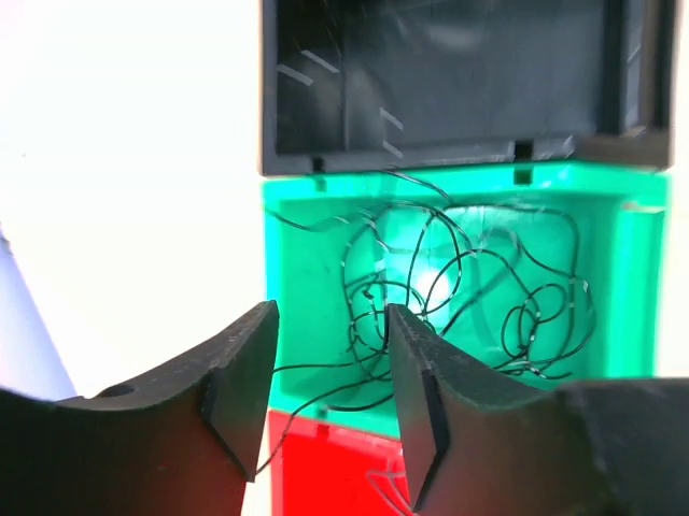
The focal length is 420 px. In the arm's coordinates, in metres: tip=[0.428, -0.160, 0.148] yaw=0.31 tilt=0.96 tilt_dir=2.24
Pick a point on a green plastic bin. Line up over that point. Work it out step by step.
Green plastic bin: at (616, 206)
Going straight down, the gripper lands at: (427, 287)
Offset right in the image ~ 0.094 m
Offset up in the image ~ 0.039 m
Image right, in the arm's axes = (cos(yaw), sin(yaw)) = (cos(0.31), sin(0.31)) = (0.952, 0.305)
Image up, in the arm's axes = (-sin(yaw), cos(yaw)) = (-0.305, 0.952)
Move = offset right * image right + offset up * image up = 0.094 * (0.952, 0.305) + 0.039 * (-0.305, 0.952) = (0.078, 0.066) m
Goal = tip + move = (0.428, -0.160) + (0.078, 0.066) = (0.506, -0.094) m
Length of the move = sqrt(0.078**2 + 0.066**2) = 0.102 m
Lined up already (within 0.02 m)? 0.102 >= 0.02, so no
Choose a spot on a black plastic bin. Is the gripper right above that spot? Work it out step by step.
Black plastic bin: at (377, 83)
Going straight down, the gripper lands at: (427, 287)
Offset right in the image ~ -0.029 m
Offset up in the image ~ 0.127 m
Image right, in the arm's axes = (cos(yaw), sin(yaw)) = (cos(0.31), sin(0.31)) = (0.952, 0.305)
Image up, in the arm's axes = (-sin(yaw), cos(yaw)) = (-0.305, 0.952)
Move = offset right * image right + offset up * image up = -0.029 * (0.952, 0.305) + 0.127 * (-0.305, 0.952) = (-0.066, 0.112) m
Goal = tip + move = (0.428, -0.160) + (-0.066, 0.112) = (0.362, -0.048) m
Length of the move = sqrt((-0.066)**2 + 0.112**2) = 0.130 m
Lined up (within 0.02 m)? 0.130 >= 0.02, so no
